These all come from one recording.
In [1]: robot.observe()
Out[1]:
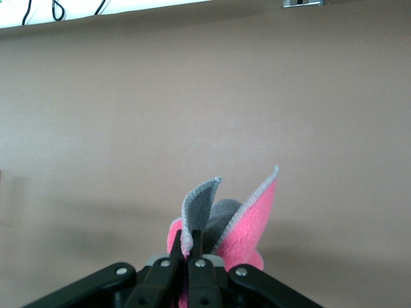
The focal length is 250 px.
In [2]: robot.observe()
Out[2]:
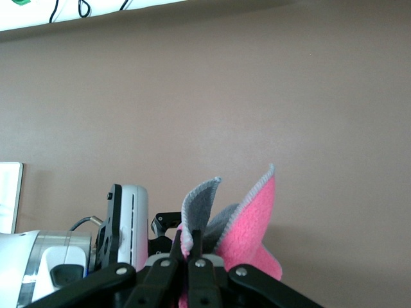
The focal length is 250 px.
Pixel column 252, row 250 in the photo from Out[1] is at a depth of 171 millimeters.
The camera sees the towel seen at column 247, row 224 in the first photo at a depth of 163 millimeters.
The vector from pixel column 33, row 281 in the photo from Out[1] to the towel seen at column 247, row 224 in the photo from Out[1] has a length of 677 millimeters.
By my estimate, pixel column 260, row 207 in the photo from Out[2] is 170 millimeters from the camera.
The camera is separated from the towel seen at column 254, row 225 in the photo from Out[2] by 165 millimeters.
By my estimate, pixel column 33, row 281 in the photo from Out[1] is 598 millimeters from the camera.
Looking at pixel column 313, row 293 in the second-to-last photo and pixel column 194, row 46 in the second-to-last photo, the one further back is pixel column 194, row 46 in the second-to-last photo.
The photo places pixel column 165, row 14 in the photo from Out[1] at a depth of 597 millimeters.
